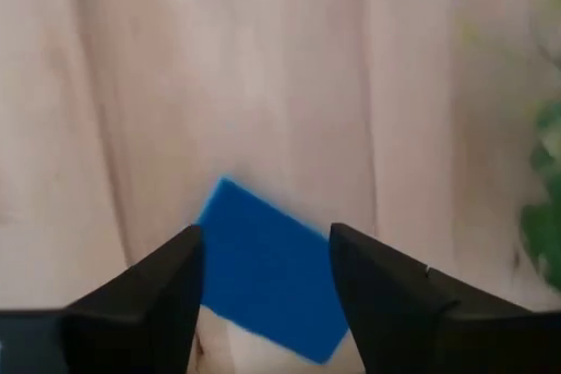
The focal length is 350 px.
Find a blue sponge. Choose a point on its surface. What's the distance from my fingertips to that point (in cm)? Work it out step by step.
Where the fingertips would meet: at (270, 242), depth ≈ 11.0 cm
Blue sponge: at (270, 291), depth ≈ 18.9 cm
Ahead = object depth − fingertip depth = 18.9 − 11.0 = 7.9 cm
Right of the fingertips ≈ 0.7 cm
Down from the fingertips ≈ 4.0 cm
Distance = √(ahead² + right² + down²) = √(7.9² + 0.7² + 4.0²) = 8.9 cm
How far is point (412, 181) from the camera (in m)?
0.201
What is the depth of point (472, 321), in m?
0.053
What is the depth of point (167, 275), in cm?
7.1
